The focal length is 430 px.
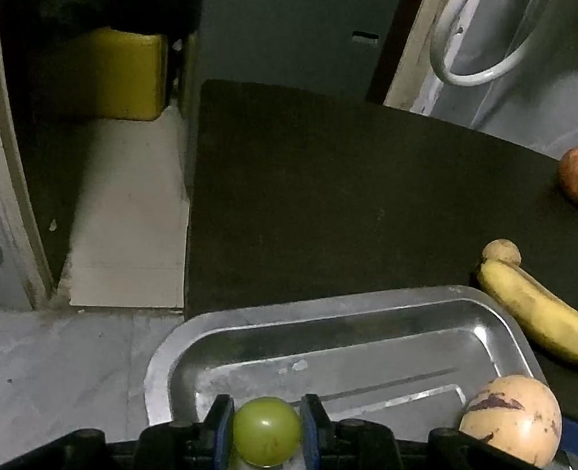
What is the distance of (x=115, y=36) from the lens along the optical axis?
1300mm

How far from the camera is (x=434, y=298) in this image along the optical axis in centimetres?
22.7

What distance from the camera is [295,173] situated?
0.299 meters

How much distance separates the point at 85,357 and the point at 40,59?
3.531 ft

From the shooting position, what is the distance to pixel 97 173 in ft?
4.386

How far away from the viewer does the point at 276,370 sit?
0.192 meters

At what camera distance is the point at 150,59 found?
4.521ft

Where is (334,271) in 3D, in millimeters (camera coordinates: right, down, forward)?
(26, 21, 245)

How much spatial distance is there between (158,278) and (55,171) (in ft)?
1.948

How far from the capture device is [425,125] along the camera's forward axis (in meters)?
0.408

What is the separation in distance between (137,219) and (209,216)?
106.7 centimetres

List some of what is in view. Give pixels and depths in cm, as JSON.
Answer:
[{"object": "metal tray", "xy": [502, 315], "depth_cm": 23.0}, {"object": "green grape", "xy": [266, 431], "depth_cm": 14.8}]

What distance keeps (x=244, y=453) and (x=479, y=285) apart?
194 mm

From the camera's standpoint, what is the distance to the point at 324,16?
3.092ft

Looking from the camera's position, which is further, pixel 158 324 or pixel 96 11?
pixel 96 11

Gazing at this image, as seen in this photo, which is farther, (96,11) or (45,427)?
(96,11)

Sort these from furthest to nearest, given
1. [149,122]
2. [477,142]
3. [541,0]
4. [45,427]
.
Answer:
[149,122]
[45,427]
[541,0]
[477,142]

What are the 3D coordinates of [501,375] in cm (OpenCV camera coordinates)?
(12.4, 7.6, 21.6)
